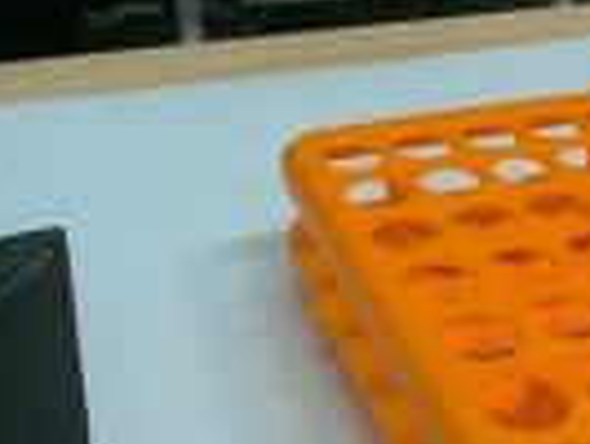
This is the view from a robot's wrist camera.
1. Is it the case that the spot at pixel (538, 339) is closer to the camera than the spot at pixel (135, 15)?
yes
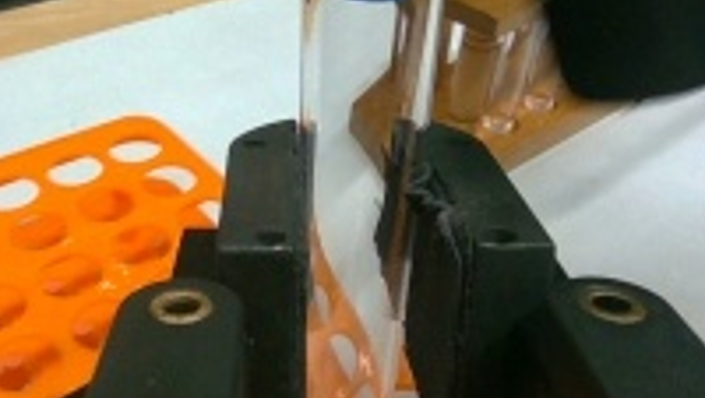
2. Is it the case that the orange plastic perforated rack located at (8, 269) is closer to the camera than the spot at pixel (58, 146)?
yes
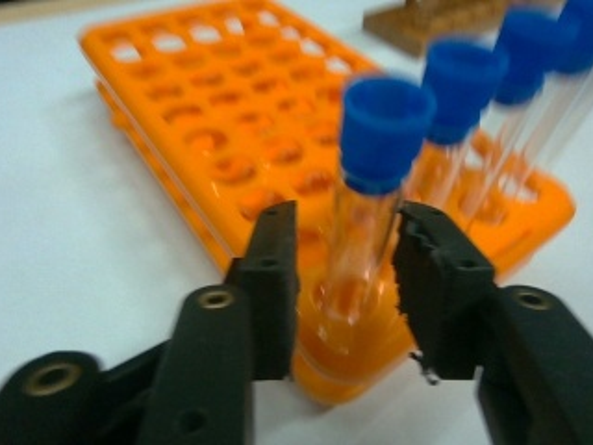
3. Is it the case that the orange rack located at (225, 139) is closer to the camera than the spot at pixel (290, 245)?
no
